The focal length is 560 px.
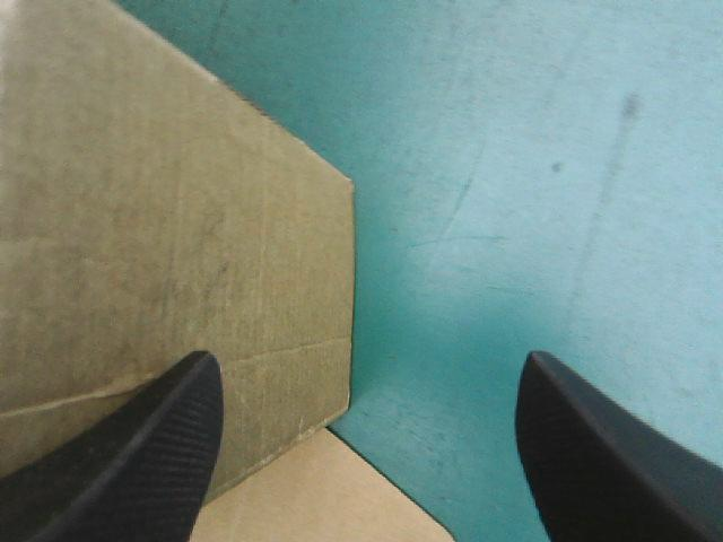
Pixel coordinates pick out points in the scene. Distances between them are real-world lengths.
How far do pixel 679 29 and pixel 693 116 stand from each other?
37 mm

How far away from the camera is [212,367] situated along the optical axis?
114mm

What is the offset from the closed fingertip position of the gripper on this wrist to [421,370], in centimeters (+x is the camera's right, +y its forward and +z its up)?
(2.5, 11.7, -2.2)

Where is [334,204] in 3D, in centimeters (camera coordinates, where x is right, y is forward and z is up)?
(-1.0, 22.5, 1.6)

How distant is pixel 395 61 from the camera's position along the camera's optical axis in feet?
0.839

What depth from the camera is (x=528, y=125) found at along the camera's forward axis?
0.786 feet

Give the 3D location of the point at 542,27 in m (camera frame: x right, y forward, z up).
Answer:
(0.078, 0.242, 0.093)

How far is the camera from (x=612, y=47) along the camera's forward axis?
0.234 metres

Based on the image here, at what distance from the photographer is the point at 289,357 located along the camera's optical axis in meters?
0.179

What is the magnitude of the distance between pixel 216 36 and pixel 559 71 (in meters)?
0.164

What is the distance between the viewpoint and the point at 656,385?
8.58 inches

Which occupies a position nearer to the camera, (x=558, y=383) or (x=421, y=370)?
(x=558, y=383)

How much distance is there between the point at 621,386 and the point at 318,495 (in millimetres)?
133

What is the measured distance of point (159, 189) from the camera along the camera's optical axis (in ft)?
0.374

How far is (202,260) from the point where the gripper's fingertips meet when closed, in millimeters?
48

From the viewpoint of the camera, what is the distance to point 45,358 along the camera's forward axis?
89 millimetres

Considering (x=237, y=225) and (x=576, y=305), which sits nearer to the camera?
(x=237, y=225)

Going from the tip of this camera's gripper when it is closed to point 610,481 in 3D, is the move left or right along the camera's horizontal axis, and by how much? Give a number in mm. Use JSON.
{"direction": "right", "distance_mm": 35}

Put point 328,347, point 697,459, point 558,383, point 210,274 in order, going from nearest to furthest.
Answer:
point 697,459 < point 558,383 < point 210,274 < point 328,347

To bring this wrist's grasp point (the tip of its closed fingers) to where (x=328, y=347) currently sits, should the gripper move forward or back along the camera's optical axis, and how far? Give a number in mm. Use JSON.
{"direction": "forward", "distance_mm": 93}

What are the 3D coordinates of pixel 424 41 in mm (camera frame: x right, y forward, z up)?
(29, 253, 92)

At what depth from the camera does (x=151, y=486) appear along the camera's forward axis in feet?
0.284

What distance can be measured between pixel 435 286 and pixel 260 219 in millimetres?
108

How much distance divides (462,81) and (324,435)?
0.548ft

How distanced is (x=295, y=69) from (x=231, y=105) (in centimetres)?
13.6

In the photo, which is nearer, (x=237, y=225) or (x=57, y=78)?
(x=57, y=78)

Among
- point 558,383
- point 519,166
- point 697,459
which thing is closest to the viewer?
point 697,459
